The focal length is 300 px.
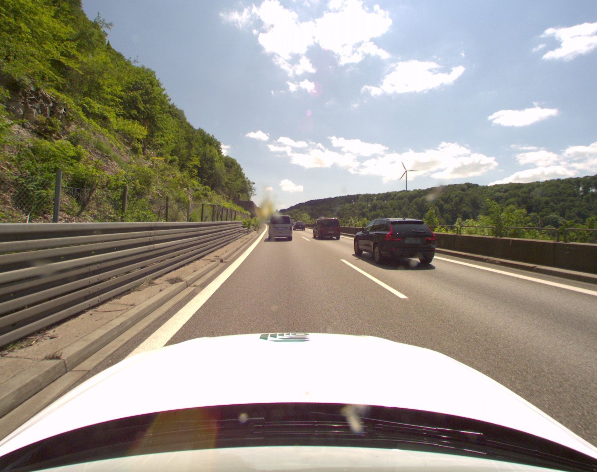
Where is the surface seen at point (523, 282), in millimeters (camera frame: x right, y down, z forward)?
(5397, 1088, 7796)

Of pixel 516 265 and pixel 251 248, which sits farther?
pixel 251 248

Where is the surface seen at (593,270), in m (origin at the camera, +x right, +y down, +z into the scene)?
(7.46, 0.85, 8.29)

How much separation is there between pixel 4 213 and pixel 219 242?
397 inches

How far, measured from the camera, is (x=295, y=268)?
9793mm

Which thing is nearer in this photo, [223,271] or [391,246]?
[223,271]

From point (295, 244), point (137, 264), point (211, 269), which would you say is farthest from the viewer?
point (295, 244)

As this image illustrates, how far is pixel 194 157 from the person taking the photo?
55939mm

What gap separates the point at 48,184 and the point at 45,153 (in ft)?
6.63

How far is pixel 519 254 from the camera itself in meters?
10.7

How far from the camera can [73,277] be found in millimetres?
4223

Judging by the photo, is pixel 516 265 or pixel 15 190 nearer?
pixel 15 190

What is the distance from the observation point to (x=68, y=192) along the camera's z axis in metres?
8.56

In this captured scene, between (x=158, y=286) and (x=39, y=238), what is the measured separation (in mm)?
3211

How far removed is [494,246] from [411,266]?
3.91 meters

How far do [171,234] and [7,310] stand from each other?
192 inches

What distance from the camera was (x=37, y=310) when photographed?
3.51 metres

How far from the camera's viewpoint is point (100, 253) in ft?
15.9

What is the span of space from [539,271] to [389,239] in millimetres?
4098

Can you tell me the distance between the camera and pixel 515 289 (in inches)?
273

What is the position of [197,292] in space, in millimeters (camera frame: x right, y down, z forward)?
(-2224, 1199, 6564)

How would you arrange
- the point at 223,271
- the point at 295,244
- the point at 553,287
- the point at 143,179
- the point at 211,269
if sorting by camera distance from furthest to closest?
1. the point at 295,244
2. the point at 143,179
3. the point at 211,269
4. the point at 223,271
5. the point at 553,287

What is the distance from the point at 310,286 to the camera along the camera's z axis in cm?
726
